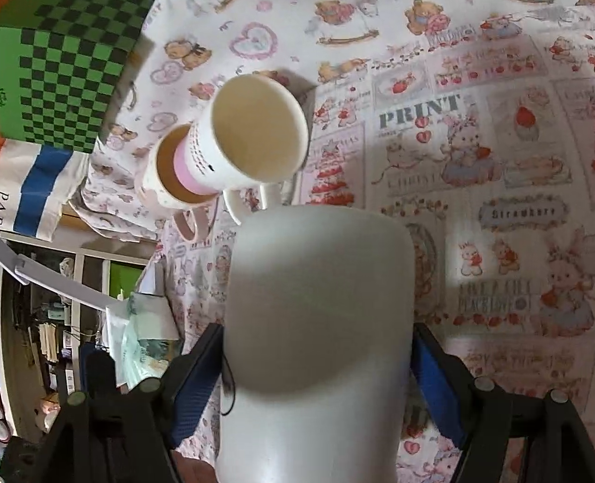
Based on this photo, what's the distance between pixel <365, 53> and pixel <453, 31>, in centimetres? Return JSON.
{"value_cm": 6.7}
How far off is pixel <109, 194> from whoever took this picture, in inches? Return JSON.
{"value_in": 17.2}
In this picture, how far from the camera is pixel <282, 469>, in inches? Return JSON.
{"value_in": 2.9}
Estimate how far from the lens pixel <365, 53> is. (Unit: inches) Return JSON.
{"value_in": 6.7}
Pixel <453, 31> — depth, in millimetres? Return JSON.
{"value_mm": 128}
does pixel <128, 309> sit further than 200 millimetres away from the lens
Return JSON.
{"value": true}
